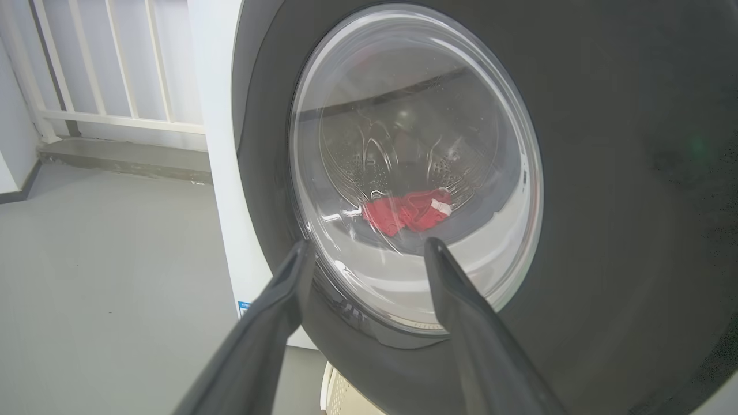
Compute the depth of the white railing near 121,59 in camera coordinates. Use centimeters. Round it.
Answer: Roughly 112 cm.
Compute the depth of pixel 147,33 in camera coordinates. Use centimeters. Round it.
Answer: Roughly 110 cm.
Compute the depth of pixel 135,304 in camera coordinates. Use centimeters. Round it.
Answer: Roughly 71 cm.
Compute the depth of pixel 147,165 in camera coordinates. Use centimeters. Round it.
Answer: Roughly 127 cm.
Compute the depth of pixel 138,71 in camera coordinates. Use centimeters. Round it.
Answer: Roughly 117 cm.
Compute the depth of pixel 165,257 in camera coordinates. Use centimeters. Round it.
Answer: Roughly 87 cm.
